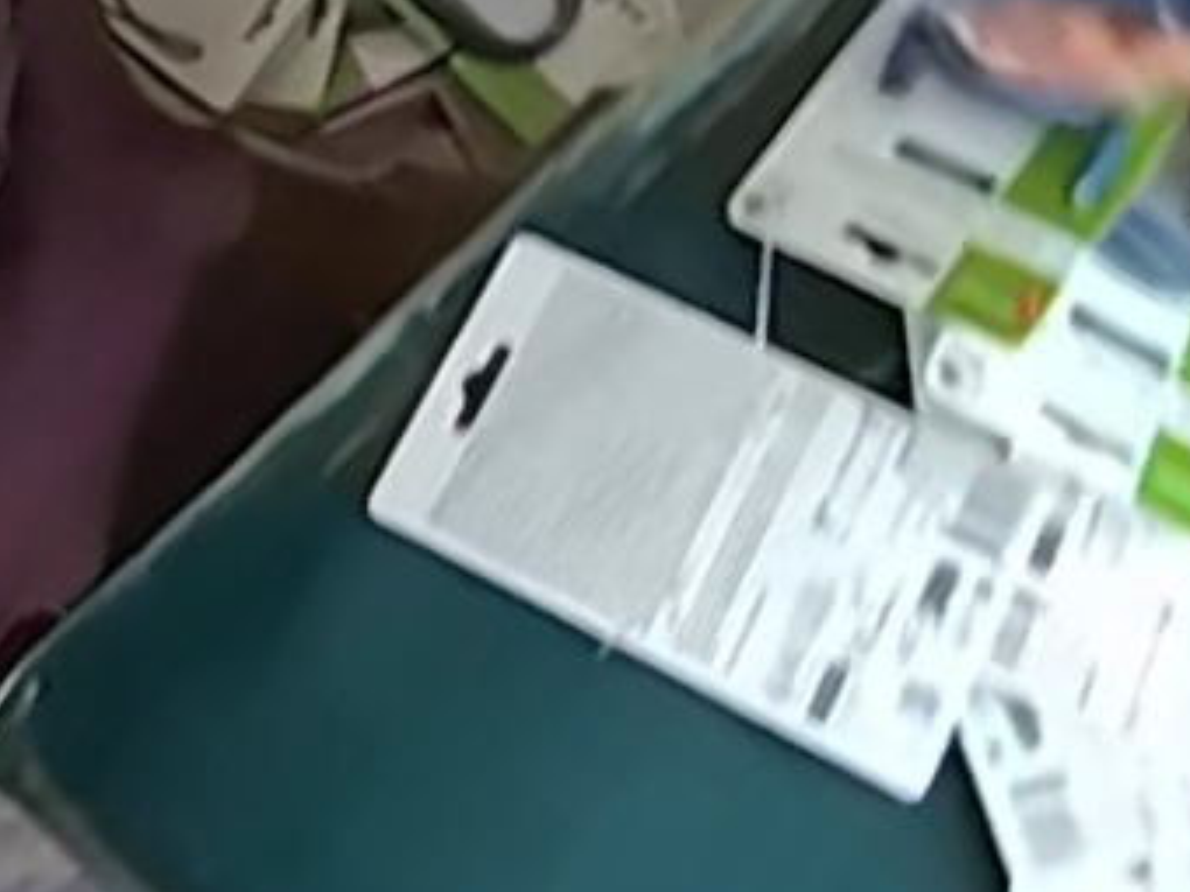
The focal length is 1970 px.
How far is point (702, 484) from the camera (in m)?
0.581
